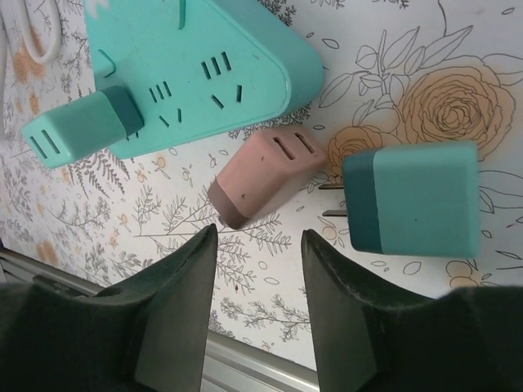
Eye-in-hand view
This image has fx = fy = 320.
Give the along-axis distance from the fingertip plane to the pink USB plug. Tell me briefly.
Around 0.013 meters to go.
What is the separation between the fingertips and the teal adapter at (413, 195)? Tell me briefly.
Around 0.068 meters to the teal adapter at (413, 195).
How far across, left or right, is the pink USB plug from the jaws? Tell me briefly.
Estimate: 0.008 meters right.
